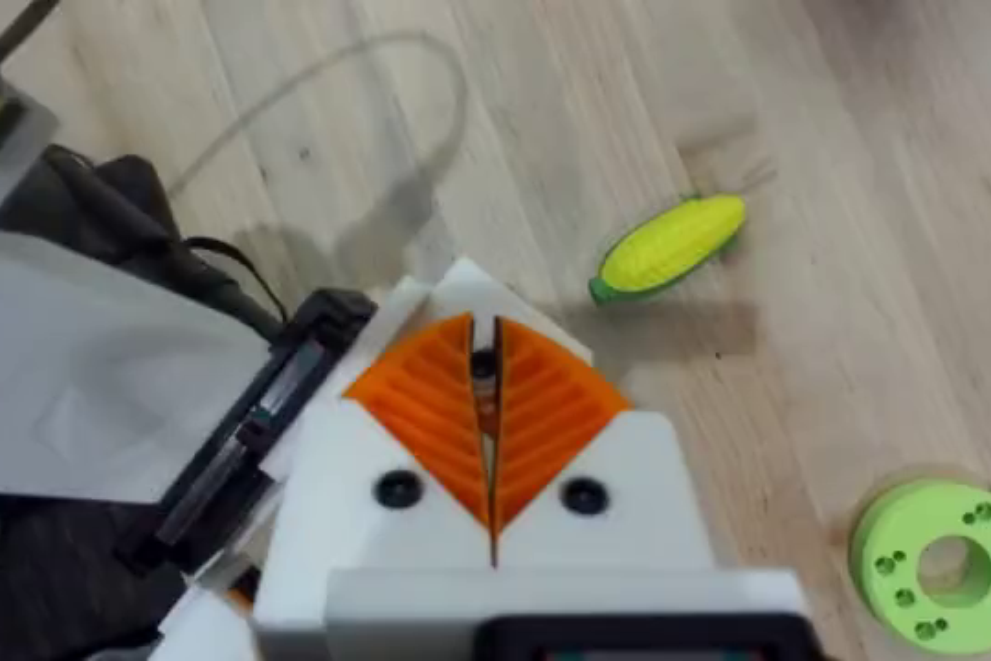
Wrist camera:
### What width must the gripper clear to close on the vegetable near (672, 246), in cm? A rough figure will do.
~3 centimetres

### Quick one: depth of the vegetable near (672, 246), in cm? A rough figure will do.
~35 centimetres

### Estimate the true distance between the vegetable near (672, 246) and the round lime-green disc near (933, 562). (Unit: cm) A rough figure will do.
~23 centimetres

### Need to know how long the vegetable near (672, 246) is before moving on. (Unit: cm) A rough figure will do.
~9 centimetres

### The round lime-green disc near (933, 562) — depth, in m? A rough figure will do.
~0.37 metres

